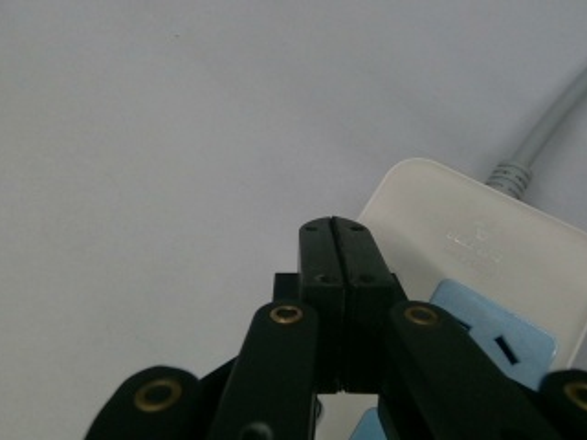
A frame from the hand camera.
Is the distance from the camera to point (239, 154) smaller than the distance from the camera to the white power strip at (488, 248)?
No.
